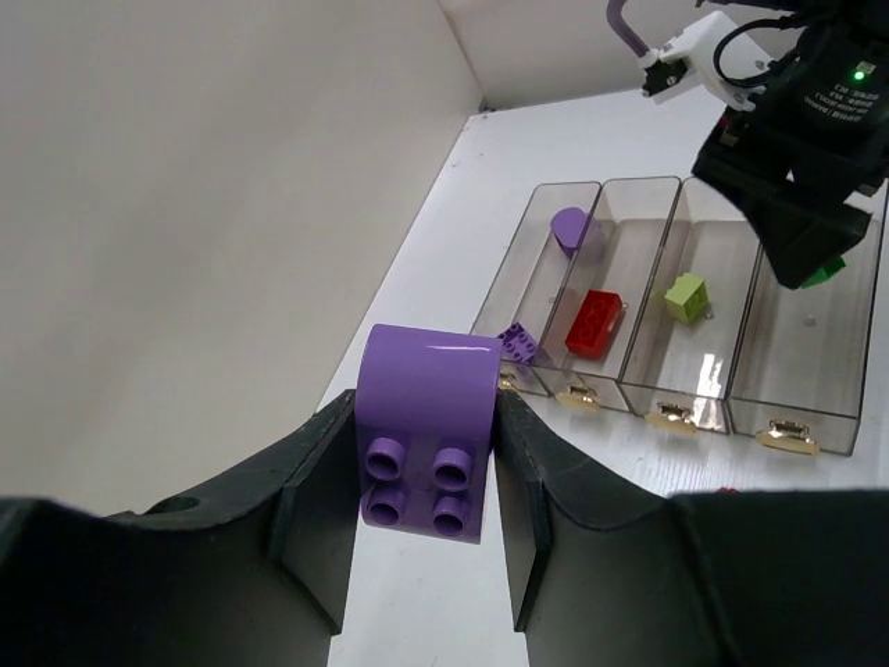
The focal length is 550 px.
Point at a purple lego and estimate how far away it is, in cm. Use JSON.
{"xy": [427, 382], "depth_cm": 12.1}
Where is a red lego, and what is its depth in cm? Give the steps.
Pixel: (588, 339)
Endpoints: (582, 355), (606, 291)
Size in pixels = √((606 − 582)² + (355 − 291)²) = 68 px
True size ≈ 6.9 cm
Distance = focal length × true size ÷ size in pixels = 550 × 6.9 ÷ 68 = 55.8 cm
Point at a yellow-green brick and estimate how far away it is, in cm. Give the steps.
Pixel: (686, 299)
Endpoints: (671, 316), (705, 282)
Size in pixels = √((705 − 671)² + (316 − 282)²) = 48 px
True size ≈ 4.1 cm
Distance = focal length × true size ÷ size in pixels = 550 × 4.1 ÷ 48 = 47.0 cm
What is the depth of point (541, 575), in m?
0.07
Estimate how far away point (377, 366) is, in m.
0.12
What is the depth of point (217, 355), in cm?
55.4
